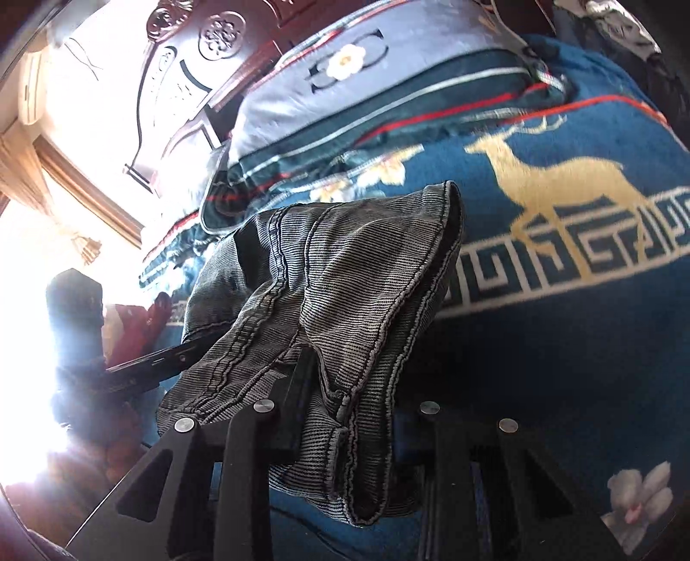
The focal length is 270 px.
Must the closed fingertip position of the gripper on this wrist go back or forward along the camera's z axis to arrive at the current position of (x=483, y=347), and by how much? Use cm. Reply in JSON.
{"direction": "forward", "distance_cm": 3.3}

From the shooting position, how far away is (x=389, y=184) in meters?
0.317

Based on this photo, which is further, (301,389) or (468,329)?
(468,329)

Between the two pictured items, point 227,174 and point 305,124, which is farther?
point 227,174

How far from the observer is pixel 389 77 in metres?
0.313

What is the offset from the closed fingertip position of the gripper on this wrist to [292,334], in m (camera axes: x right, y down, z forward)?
(-0.028, -0.012, 0.008)

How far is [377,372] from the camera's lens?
91 millimetres

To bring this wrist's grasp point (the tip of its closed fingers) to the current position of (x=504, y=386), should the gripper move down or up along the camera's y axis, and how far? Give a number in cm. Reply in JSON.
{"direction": "down", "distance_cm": 2.7}

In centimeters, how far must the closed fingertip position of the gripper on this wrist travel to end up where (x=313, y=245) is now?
6.0

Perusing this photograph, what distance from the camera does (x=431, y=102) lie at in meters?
0.287

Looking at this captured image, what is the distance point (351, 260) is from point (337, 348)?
40 mm

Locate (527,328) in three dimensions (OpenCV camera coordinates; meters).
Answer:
(0.126, 0.028, 0.148)

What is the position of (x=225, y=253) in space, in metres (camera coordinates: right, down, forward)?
(-0.089, -0.026, 0.186)

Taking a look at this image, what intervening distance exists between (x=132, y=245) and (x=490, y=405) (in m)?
2.540

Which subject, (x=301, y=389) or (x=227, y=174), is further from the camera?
(x=227, y=174)

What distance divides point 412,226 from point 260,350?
100 millimetres

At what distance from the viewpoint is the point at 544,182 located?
18.0cm

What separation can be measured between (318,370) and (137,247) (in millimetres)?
2468

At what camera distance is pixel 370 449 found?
0.262 feet

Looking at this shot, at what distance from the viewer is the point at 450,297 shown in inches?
7.78

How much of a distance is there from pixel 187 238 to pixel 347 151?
46.1 centimetres

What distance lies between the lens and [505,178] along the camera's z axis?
0.210 m

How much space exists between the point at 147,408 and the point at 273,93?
72.7 cm

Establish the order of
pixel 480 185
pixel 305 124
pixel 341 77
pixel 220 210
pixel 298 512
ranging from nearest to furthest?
pixel 298 512
pixel 480 185
pixel 341 77
pixel 305 124
pixel 220 210

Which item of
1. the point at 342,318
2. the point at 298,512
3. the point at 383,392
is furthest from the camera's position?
the point at 298,512

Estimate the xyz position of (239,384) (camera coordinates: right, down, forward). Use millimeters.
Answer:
(-50, 47, 117)

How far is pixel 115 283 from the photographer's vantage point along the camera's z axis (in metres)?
1.606
